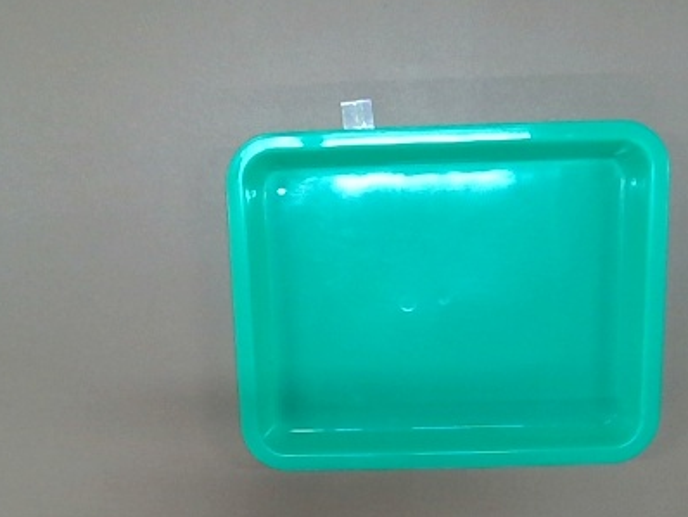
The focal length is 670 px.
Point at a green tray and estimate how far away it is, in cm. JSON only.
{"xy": [445, 446], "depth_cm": 54.8}
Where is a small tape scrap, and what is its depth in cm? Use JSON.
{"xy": [358, 113], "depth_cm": 51.9}
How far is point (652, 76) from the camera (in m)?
0.507
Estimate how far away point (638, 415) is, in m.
0.534
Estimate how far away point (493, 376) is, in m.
0.559
